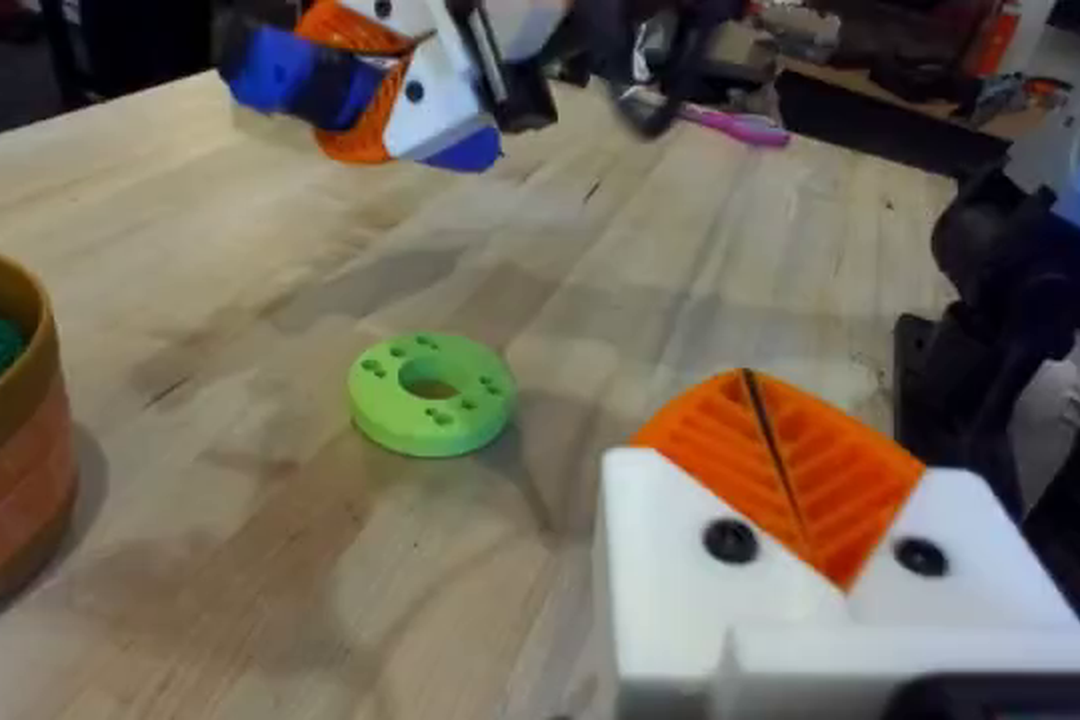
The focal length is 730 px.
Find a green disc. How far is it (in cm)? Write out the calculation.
Location: (429, 381)
Edges: (349, 395), (515, 395)
Size in pixels = 515 - 349 = 166 px
Physical size ~ 8.8 cm
Depth = focal length * physical size / size in pixels = 730 * 8.8 / 166 = 38.7 cm
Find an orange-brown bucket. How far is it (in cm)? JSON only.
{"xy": [3, 439], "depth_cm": 24.6}
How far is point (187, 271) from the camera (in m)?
0.473
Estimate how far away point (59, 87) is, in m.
2.587
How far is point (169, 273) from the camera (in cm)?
46.7
